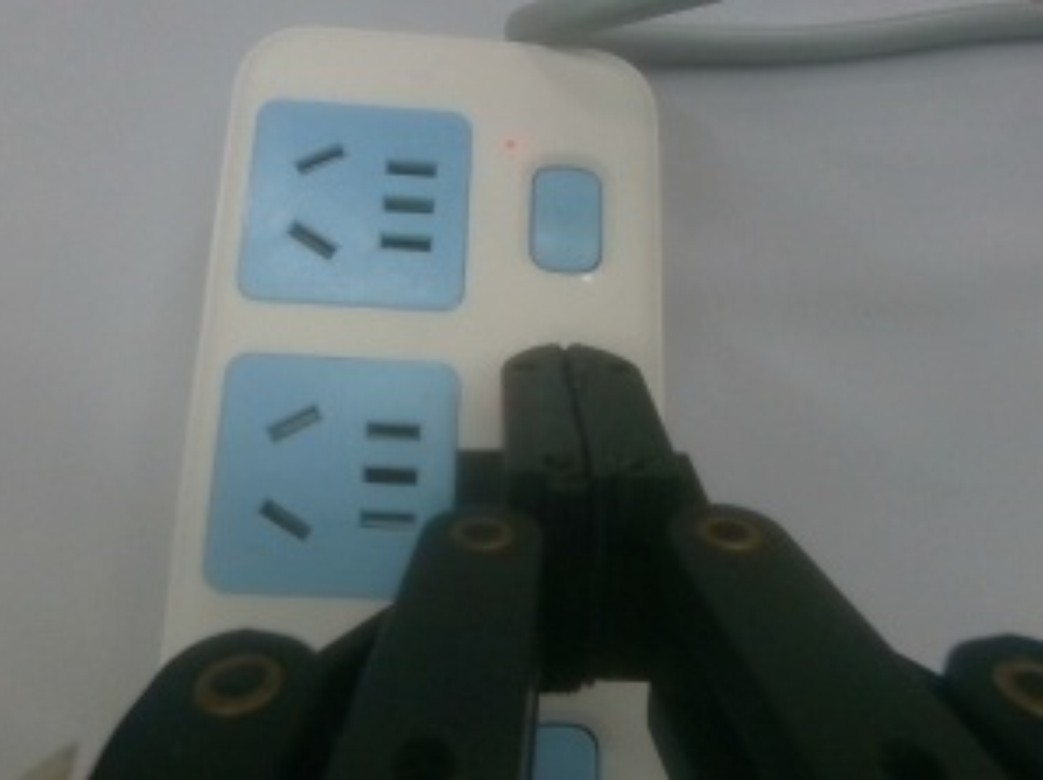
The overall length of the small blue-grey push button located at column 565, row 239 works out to 0.7 inches.
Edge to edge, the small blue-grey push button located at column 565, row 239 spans 0.4 inches.
